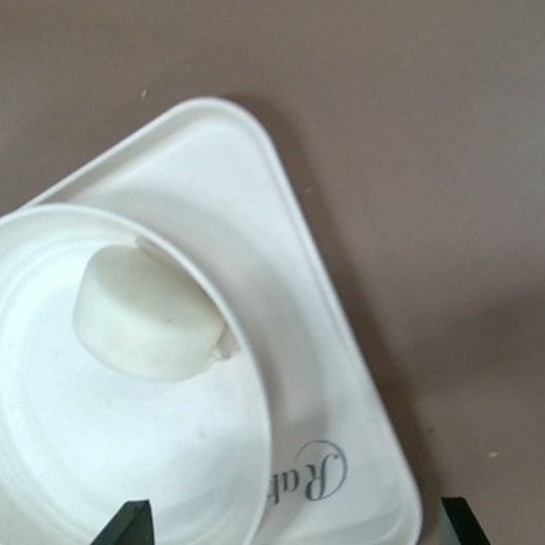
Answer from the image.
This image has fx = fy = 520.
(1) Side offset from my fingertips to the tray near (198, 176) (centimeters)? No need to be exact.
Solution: left by 5
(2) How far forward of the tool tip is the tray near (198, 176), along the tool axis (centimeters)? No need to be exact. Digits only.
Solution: 8
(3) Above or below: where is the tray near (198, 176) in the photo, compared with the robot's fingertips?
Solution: above
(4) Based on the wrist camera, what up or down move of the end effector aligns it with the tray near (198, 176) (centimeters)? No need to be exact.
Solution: up by 12
